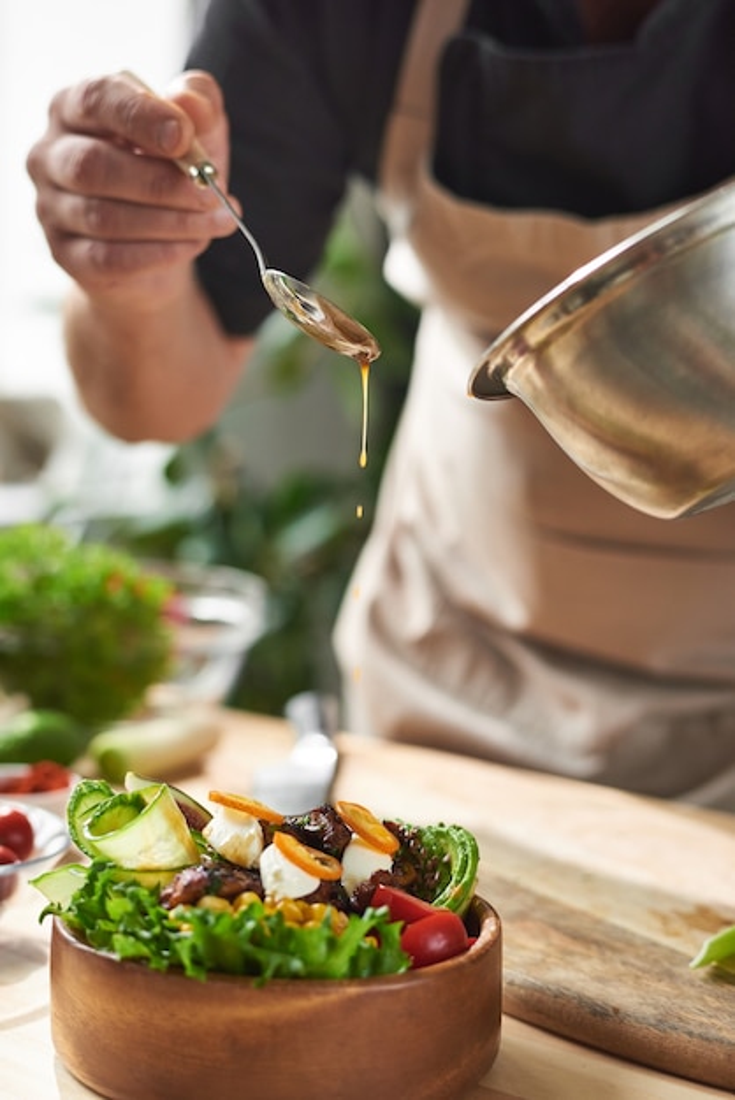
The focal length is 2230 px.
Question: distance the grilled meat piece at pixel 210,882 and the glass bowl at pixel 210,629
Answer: 64.8 centimeters

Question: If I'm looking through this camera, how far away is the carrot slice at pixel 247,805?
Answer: 92.6 centimeters

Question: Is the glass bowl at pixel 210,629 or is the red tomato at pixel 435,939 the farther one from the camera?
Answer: the glass bowl

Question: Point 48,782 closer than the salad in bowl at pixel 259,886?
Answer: no

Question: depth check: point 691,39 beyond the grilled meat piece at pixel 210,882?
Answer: yes

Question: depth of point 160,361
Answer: 134.0 centimeters

